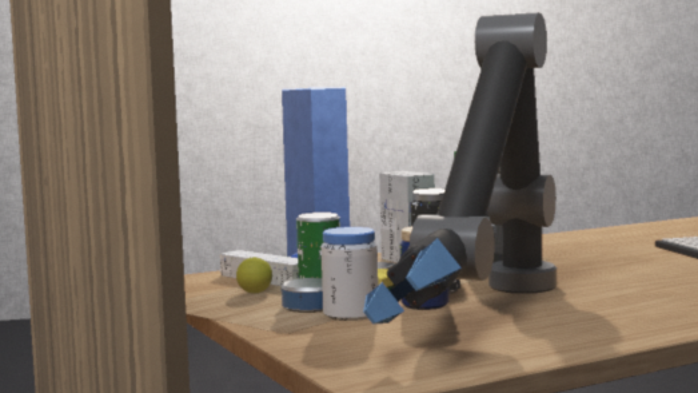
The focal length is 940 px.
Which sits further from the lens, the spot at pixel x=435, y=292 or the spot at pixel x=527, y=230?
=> The spot at pixel x=527, y=230 sits farther back.
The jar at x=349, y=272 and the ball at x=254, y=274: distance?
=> Close to 0.24 m.
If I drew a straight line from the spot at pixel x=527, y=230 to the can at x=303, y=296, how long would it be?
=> Estimated: 0.36 m.
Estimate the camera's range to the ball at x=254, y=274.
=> 1.44 m.
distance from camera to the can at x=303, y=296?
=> Roughly 1.32 m.
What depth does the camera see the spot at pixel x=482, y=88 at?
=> 1.30 m from the camera.
